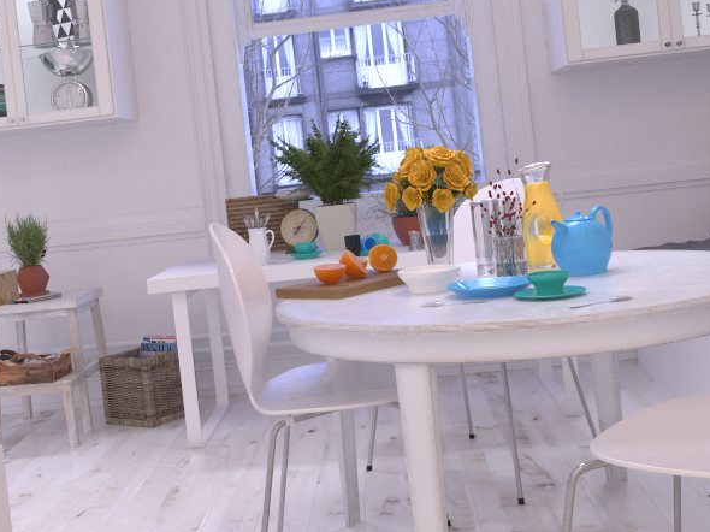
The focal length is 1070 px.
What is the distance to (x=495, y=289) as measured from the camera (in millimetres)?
2280

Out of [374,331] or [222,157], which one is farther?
[222,157]

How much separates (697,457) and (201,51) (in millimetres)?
3362

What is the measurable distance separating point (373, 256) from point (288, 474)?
0.92 meters

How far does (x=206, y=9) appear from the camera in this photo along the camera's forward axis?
460 centimetres

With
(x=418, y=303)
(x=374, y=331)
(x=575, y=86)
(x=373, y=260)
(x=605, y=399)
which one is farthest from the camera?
(x=575, y=86)

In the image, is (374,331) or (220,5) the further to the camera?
(220,5)

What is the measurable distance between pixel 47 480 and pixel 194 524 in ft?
2.69

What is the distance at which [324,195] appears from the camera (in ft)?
13.5

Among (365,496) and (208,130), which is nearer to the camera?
(365,496)

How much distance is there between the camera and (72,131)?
15.3 feet

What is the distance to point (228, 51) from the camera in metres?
4.64

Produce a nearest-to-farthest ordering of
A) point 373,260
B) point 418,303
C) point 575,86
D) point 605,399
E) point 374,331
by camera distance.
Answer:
point 374,331
point 418,303
point 373,260
point 605,399
point 575,86

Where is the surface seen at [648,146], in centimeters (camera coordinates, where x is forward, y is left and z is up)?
(460, -124, 51)

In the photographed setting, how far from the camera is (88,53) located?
13.9 ft

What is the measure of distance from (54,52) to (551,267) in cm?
245

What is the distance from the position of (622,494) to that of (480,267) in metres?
0.74

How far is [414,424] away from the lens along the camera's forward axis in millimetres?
2106

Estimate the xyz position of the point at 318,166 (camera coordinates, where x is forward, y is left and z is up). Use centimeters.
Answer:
(403, 14, 38)

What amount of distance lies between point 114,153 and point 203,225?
0.51 metres

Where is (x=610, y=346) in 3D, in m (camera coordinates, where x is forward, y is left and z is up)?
(2.01, -0.47, -0.14)

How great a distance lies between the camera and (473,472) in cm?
323

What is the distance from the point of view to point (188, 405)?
3.76m
